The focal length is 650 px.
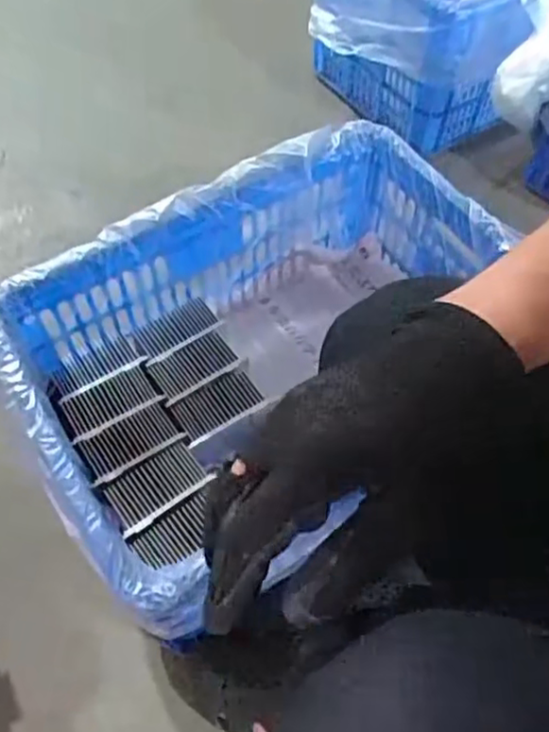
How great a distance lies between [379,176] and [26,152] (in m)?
0.735

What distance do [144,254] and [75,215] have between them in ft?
1.715

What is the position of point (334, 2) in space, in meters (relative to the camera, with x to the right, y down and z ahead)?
(0.094, -0.575, 1.031)

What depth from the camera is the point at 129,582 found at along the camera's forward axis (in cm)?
48.1

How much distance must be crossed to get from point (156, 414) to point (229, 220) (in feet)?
0.738

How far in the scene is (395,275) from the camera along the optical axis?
2.854ft

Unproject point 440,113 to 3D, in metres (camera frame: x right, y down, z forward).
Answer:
(0.264, -0.401, 1.040)

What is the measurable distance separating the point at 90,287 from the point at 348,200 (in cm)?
32.8

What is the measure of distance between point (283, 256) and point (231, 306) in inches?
3.55

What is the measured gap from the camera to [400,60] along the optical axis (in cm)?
100.5

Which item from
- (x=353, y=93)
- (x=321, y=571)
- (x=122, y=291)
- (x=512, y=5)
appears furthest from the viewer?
(x=353, y=93)

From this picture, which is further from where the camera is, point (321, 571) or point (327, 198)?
point (327, 198)

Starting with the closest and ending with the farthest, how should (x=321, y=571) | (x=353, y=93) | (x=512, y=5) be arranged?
(x=321, y=571)
(x=512, y=5)
(x=353, y=93)

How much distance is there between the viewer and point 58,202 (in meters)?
1.104

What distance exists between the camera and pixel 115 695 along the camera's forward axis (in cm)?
66.1

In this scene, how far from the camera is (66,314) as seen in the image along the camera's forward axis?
0.686 m

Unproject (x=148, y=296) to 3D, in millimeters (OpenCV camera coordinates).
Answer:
(-143, -80, 742)

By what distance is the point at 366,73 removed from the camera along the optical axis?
107.5 cm

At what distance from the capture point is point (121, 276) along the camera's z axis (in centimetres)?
68.7

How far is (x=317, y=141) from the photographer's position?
71.8 centimetres

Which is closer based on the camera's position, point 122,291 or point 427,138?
point 122,291

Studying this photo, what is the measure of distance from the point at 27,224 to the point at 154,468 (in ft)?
1.896

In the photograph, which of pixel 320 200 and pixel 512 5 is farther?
pixel 512 5
